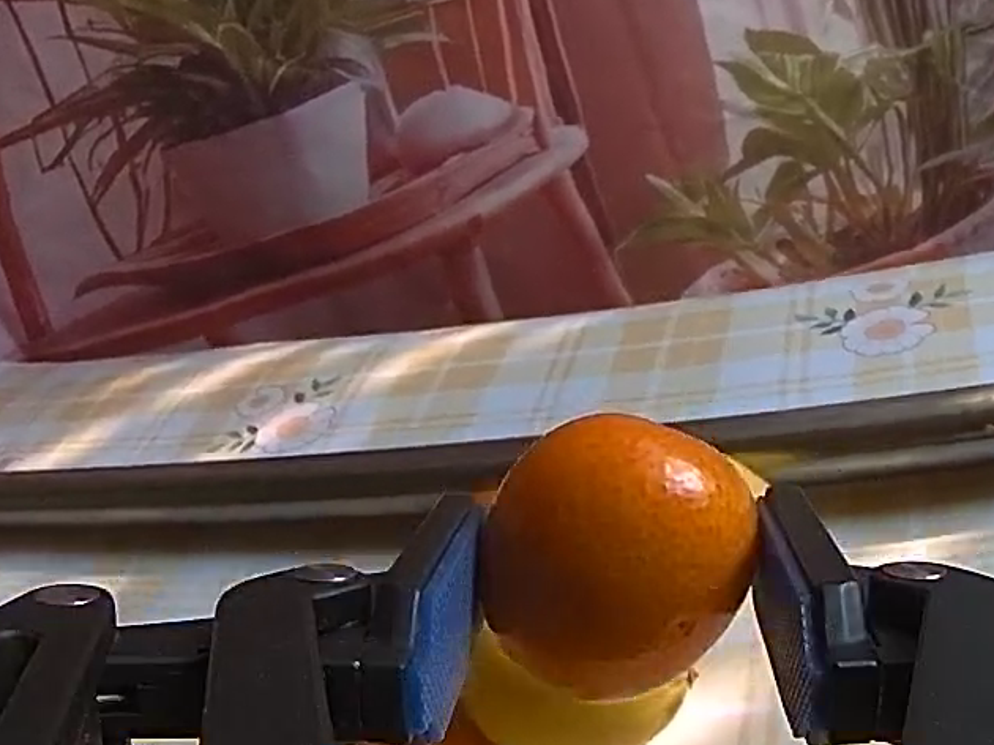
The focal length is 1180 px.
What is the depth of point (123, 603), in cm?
42.5
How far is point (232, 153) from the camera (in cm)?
74.4
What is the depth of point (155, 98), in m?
0.713
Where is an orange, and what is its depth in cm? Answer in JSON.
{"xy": [616, 546], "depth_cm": 11.9}
